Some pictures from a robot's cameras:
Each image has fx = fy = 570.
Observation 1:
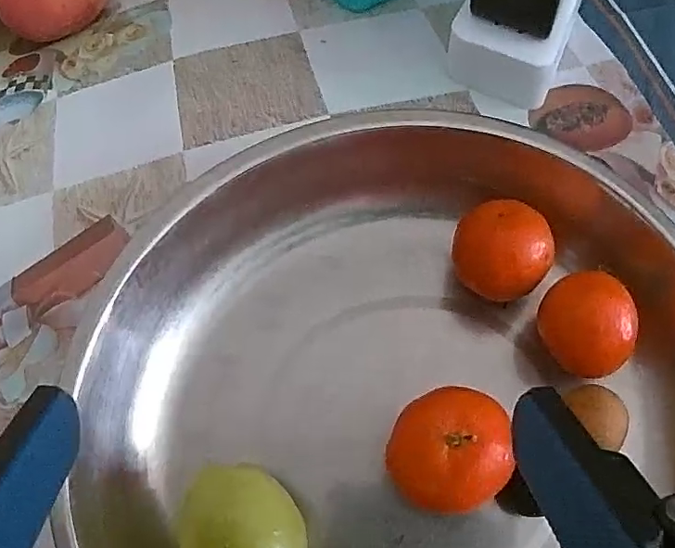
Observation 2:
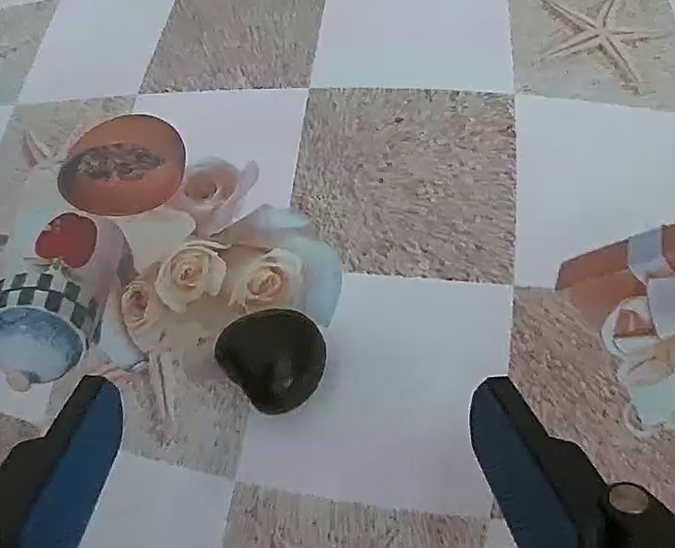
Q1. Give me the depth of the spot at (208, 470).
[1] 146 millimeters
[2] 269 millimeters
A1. 1

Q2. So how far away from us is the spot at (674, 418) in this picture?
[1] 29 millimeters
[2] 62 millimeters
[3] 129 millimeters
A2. 3

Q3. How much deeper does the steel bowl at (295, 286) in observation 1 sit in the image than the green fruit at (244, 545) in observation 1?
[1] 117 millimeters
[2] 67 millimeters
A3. 2

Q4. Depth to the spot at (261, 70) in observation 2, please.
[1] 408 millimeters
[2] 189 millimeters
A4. 2

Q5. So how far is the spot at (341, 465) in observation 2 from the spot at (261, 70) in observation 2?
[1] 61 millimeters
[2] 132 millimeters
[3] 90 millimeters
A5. 2

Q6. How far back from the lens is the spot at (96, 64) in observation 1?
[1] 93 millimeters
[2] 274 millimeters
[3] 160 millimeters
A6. 2

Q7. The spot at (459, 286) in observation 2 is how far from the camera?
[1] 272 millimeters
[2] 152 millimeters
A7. 2

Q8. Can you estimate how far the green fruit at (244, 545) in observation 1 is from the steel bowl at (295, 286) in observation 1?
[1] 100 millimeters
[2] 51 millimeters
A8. 1

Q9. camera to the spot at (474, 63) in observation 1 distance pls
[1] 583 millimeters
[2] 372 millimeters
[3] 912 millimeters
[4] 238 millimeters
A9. 4

